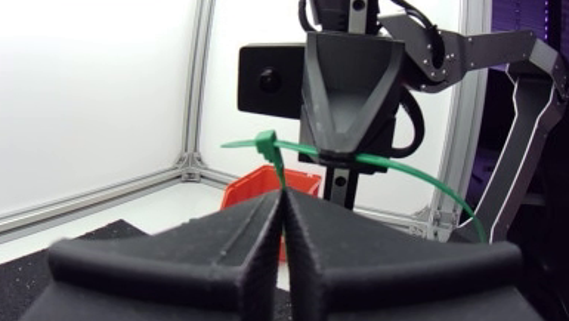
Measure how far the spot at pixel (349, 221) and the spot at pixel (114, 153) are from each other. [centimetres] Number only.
80
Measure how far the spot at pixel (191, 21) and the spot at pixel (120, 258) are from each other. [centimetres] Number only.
96
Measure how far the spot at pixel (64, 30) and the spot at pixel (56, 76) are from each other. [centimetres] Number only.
9
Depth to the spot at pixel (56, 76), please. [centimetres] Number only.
54
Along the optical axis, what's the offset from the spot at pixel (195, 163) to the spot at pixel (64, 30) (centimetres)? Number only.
-46
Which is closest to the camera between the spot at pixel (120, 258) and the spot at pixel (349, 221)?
spot at pixel (120, 258)
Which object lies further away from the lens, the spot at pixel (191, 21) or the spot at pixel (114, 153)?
spot at pixel (191, 21)
